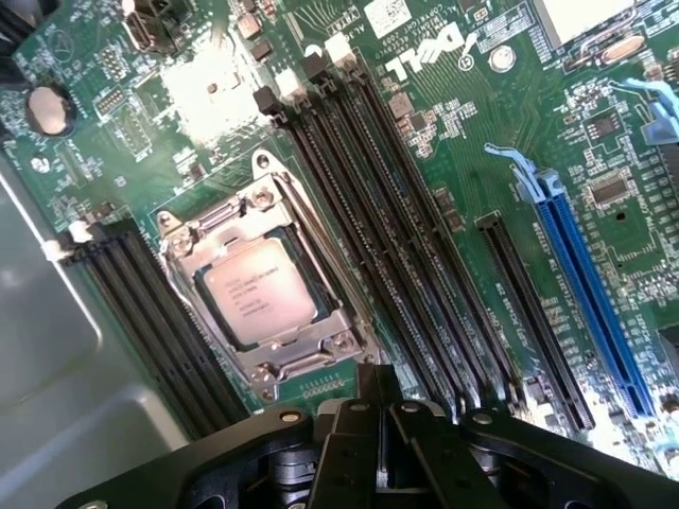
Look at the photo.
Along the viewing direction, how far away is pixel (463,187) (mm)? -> 151 millimetres
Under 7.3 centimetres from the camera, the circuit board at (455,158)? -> No
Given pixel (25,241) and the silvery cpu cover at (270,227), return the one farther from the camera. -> Pixel (25,241)
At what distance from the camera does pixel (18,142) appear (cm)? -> 19.6 centimetres
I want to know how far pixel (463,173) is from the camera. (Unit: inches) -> 5.9 inches
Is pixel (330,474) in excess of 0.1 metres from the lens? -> No
